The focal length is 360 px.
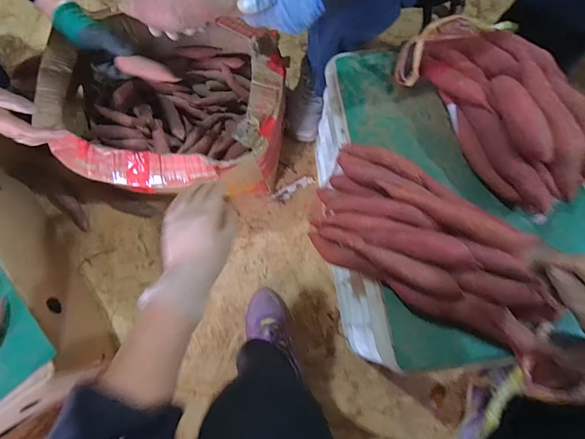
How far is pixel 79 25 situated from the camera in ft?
1.93

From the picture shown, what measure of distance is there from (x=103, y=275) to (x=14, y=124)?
14.03 inches

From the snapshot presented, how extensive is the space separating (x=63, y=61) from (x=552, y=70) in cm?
79.3

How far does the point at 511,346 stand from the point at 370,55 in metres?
0.46

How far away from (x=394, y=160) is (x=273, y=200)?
14.29 inches

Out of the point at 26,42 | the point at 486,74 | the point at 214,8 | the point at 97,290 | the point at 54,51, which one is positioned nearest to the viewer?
the point at 214,8

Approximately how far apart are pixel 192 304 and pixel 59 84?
21.30 inches

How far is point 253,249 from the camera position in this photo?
79.0cm

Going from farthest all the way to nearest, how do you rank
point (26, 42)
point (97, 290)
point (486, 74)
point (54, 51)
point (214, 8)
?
point (26, 42), point (97, 290), point (54, 51), point (486, 74), point (214, 8)

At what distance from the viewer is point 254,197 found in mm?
813

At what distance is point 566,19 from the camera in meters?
0.57

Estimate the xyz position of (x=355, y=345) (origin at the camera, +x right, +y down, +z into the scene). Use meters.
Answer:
(0.112, 0.225, 0.658)

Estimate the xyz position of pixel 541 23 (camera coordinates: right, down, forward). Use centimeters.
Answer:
(41.9, -33.2, 60.7)

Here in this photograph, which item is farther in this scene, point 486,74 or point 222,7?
point 486,74

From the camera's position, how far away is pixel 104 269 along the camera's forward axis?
2.528 ft

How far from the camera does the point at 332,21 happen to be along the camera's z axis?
542 mm

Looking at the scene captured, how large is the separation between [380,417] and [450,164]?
1.583ft

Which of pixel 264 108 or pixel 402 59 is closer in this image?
pixel 402 59

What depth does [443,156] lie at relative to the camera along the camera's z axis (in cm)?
54.5

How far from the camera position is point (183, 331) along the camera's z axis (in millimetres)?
365

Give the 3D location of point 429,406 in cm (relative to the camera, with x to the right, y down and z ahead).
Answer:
(25.5, 34.7, 69.2)

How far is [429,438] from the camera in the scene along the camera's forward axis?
0.69m
